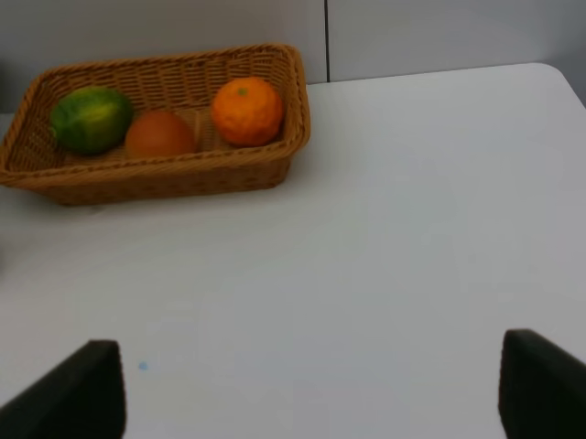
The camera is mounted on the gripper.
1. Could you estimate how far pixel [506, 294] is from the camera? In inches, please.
~18.0 inches
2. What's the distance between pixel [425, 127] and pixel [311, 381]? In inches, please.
~13.4 inches
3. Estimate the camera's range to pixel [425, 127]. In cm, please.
~62.8 centimetres
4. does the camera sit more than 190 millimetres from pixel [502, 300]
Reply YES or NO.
YES
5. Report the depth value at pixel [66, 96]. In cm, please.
~64.1 centimetres
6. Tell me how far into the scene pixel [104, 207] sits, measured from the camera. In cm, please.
~57.4 centimetres
